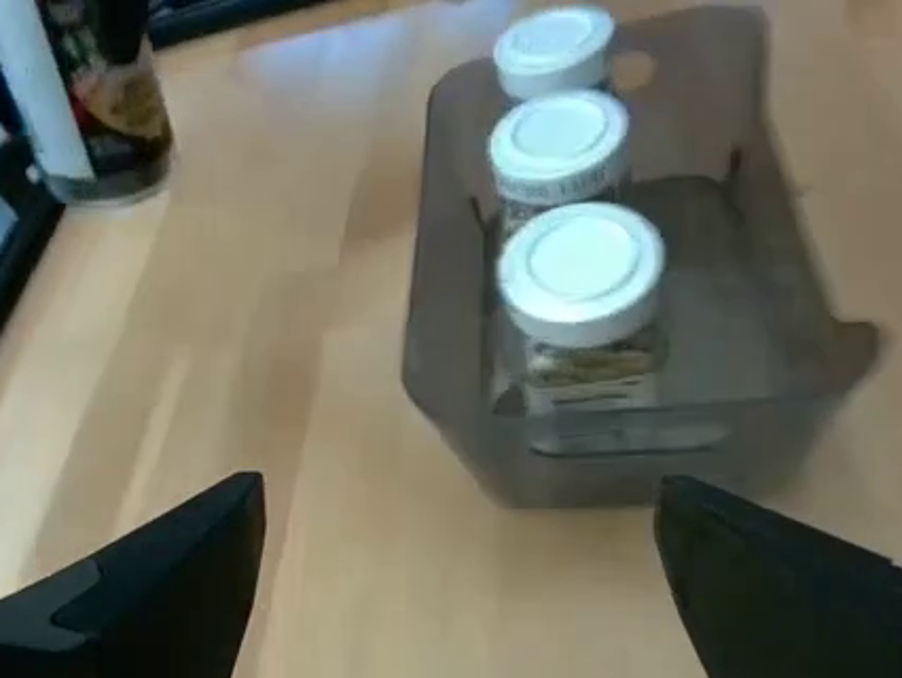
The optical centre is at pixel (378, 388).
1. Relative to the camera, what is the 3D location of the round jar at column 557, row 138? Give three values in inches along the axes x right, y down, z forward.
[2.3, -3.2, 8.8]
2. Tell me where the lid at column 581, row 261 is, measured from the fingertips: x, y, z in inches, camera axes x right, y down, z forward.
[1.8, -2.2, 3.3]
